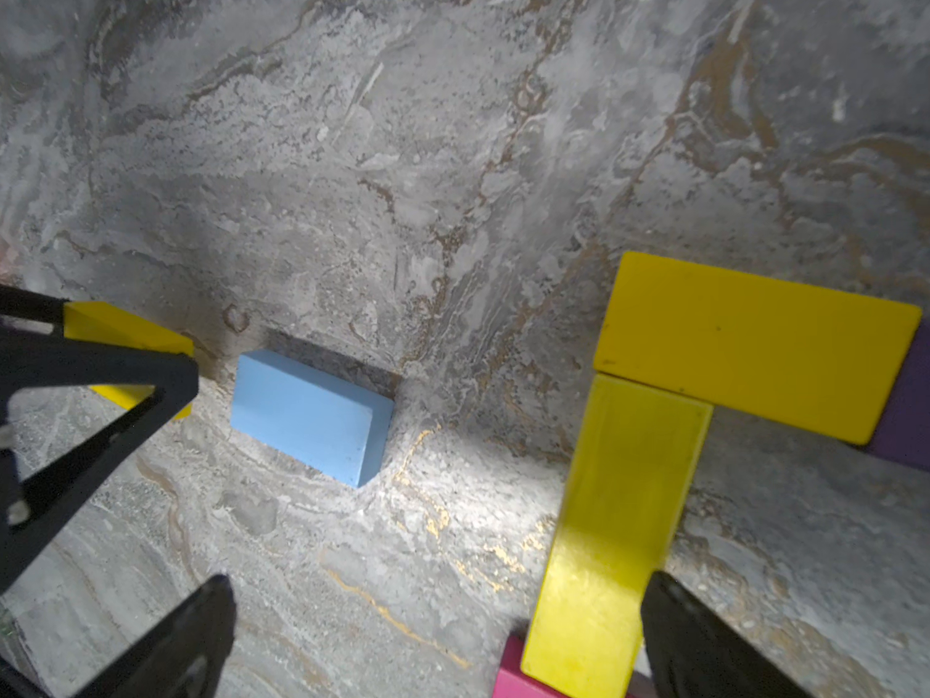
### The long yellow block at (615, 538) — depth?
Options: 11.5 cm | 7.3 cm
11.5 cm

